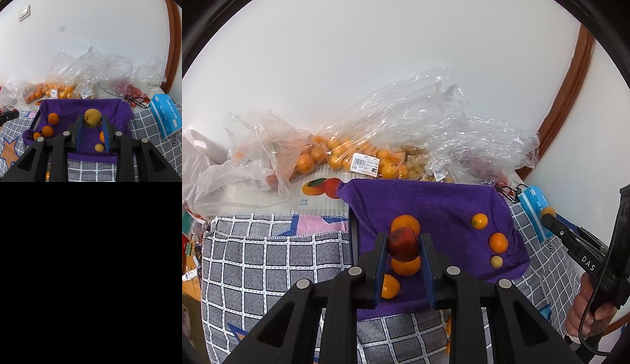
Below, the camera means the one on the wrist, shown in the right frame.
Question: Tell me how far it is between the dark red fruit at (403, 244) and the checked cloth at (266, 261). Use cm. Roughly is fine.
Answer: Close to 22 cm.

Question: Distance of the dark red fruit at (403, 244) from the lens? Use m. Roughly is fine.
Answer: About 0.11 m.

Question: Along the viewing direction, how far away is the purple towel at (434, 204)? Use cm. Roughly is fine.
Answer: 33 cm or so.

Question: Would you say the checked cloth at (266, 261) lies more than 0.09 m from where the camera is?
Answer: Yes.

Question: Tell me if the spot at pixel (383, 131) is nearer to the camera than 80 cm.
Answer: Yes.

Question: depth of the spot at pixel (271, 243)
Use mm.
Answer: Around 198 mm.

